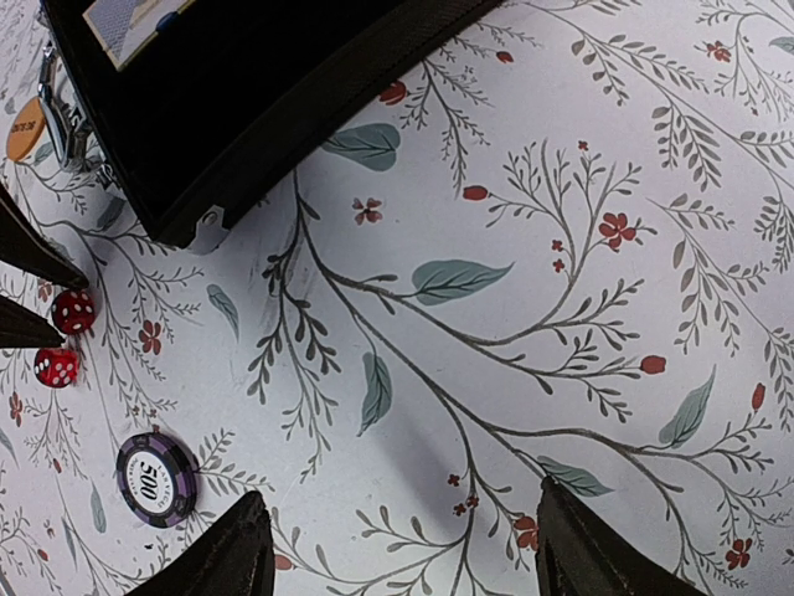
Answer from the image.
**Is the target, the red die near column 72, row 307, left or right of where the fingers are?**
Pretty sure it's left.

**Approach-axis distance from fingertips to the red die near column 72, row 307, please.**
71 millimeters more.

